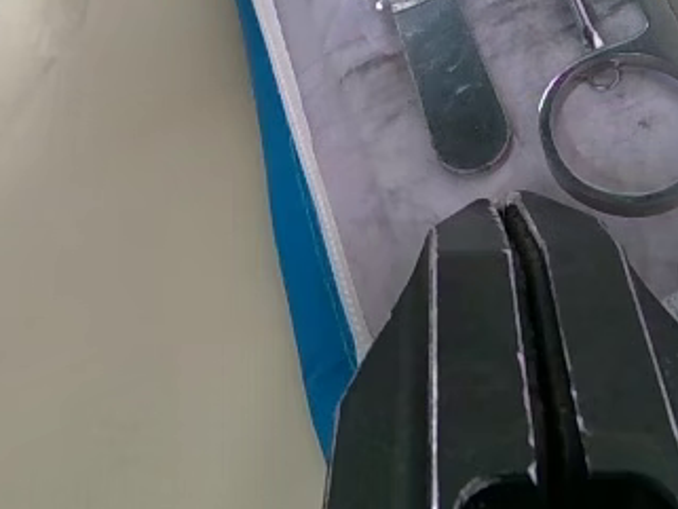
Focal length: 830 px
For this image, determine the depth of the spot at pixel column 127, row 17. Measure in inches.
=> 6.5 in
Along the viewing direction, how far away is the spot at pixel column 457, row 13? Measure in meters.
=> 0.121 m
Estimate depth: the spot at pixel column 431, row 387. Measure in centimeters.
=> 6.3 cm
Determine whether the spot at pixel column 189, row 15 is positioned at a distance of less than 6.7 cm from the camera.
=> nope
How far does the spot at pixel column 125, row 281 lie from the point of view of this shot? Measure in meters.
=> 0.130 m
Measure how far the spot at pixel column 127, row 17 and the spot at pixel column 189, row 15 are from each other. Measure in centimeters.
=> 1.8 cm
